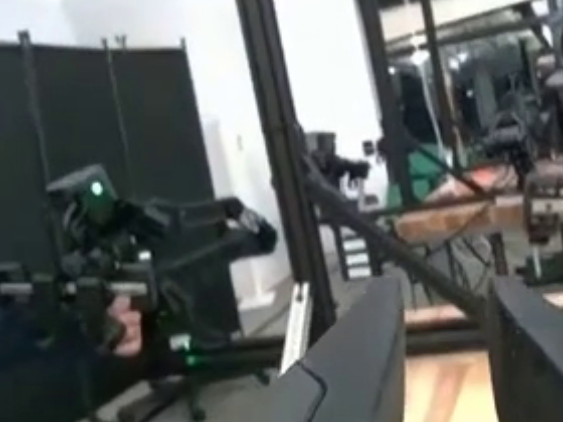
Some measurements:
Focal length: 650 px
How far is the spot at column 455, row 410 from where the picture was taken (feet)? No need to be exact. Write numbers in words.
two feet
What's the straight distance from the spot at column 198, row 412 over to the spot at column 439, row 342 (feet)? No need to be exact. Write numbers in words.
eight feet
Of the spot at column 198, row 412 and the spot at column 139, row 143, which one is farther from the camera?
the spot at column 139, row 143
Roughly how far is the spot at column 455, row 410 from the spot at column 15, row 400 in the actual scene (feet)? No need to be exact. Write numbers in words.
nine feet
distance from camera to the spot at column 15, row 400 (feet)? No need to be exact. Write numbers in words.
ten feet
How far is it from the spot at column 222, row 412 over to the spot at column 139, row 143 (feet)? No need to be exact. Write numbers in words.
five feet
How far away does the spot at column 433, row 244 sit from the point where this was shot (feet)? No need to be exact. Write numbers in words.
six feet
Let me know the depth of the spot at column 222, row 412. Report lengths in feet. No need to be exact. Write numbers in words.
ten feet
